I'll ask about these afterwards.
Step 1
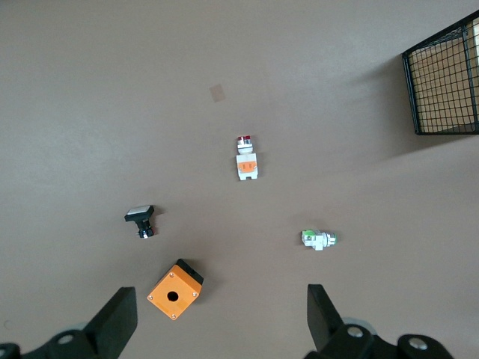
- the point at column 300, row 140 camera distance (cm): 56.3
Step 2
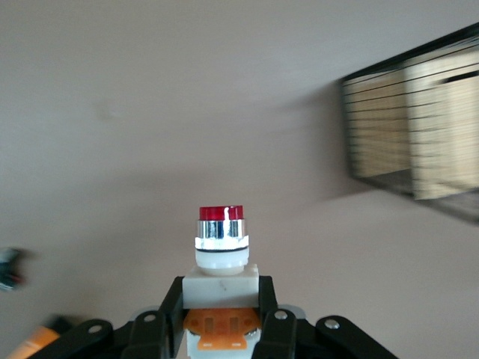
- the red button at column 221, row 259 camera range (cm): 15.2
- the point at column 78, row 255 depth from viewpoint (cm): 45.9
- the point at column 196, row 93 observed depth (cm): 42.4
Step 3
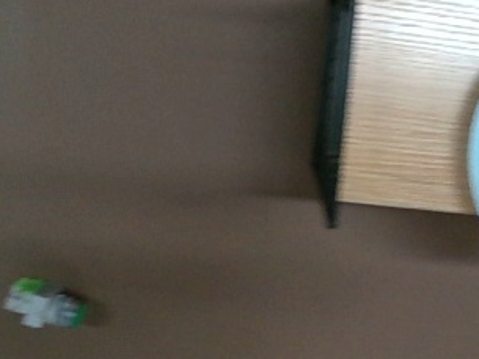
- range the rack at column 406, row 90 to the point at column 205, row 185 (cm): 24.0
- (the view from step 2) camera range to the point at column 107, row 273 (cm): 46.9
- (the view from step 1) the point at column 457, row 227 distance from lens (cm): 58.5
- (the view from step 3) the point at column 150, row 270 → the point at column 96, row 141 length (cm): 13.0
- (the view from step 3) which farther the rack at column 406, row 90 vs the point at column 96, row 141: point at column 96, row 141
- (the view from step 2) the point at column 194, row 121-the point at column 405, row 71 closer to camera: point at column 405, row 71
